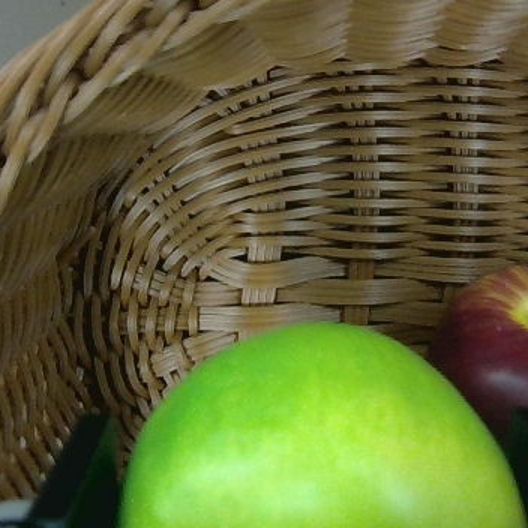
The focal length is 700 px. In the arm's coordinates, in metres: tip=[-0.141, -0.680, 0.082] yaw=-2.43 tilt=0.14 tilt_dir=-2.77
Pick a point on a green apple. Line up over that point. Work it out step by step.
Green apple: at (318, 431)
Spot straight below the gripper: (265, 326)
Gap right in the picture ≈ -0.004 m
Gap up in the picture ≈ 0.017 m (measured parallel to the ground, though from here the point appears below the landing spot)
Picture right, in the arm's axes = (cos(yaw), sin(yaw)) = (cos(-2.43), sin(-2.43)) = (-0.757, -0.653)
Picture up, in the arm's axes = (-sin(yaw), cos(yaw)) = (0.653, -0.757)
Move = gap right · picture right + gap up · picture up = -0.004 · (-0.757, -0.653) + 0.017 · (0.653, -0.757) = (0.014, -0.010) m
Goal = tip + move = (-0.141, -0.680) + (0.014, -0.010) = (-0.127, -0.690) m
Length of the move = √(0.014² + (-0.010)²) = 0.017 m
Lined up already (within 0.02 m)? 0.017 < 0.02, so yes
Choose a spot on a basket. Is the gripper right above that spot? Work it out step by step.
Basket: at (351, 108)
Spot straight below the gripper: (265, 326)
Gap right in the picture ≈ 0.028 m
Gap up in the picture ≈ 0.069 m
Picture right, in the arm's axes = (cos(yaw), sin(yaw)) = (cos(-2.43), sin(-2.43)) = (-0.757, -0.653)
Picture up, in the arm's axes = (-sin(yaw), cos(yaw)) = (0.653, -0.757)
Move = gap right · picture right + gap up · picture up = 0.028 · (-0.757, -0.653) + 0.069 · (0.653, -0.757) = (0.024, -0.071) m
Goal = tip + move = (-0.141, -0.680) + (0.024, -0.071) = (-0.117, -0.751) m
Length of the move = √(0.024² + (-0.071)²) = 0.075 m
Lined up (within 0.02 m)? 0.075 ≥ 0.02, so no
